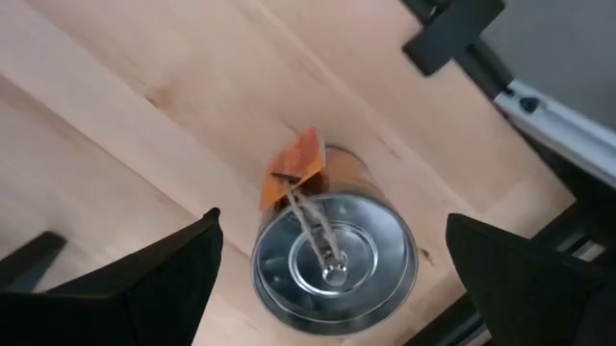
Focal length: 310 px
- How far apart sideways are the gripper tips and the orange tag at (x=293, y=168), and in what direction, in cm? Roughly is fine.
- 2 centimetres left
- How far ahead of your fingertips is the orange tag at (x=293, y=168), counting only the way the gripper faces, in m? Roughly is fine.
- 0.04 metres
